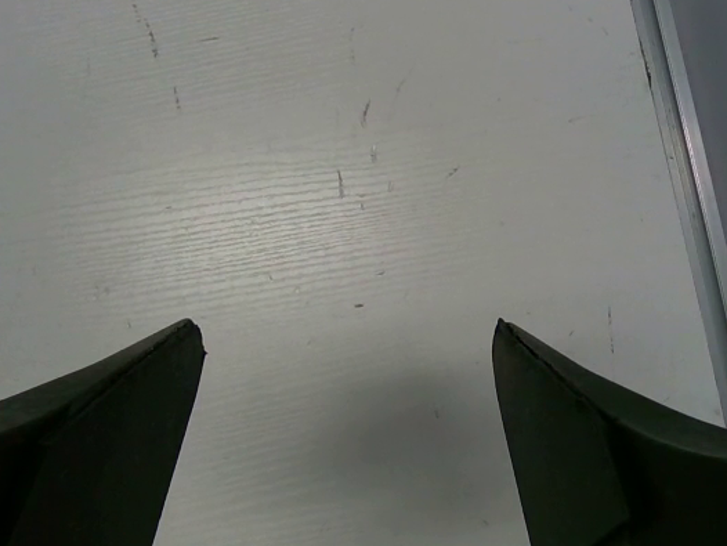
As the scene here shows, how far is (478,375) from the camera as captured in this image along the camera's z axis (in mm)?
303

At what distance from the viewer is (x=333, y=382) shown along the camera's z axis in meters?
0.301

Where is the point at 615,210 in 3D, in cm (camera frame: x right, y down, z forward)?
(14.5, -3.6, 30.8)

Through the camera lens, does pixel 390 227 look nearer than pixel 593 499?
No

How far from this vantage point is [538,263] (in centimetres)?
30.6

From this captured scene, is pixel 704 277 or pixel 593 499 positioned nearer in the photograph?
pixel 593 499

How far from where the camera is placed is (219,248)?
0.992 ft

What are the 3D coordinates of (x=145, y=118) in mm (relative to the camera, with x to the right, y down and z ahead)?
(-122, -87, 304)

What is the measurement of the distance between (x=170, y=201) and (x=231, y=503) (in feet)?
0.561

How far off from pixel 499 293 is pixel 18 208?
27.3cm

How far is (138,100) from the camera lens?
0.304 meters

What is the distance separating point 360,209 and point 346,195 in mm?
11

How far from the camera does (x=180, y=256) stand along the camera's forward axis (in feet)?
0.990

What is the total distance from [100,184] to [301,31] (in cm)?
14.3

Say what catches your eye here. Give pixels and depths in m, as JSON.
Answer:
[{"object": "pale metal edge strip", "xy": [687, 212], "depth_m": 0.320}]

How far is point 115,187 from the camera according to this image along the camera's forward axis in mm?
302

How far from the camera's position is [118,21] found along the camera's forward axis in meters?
0.306

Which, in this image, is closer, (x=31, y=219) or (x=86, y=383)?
(x=86, y=383)
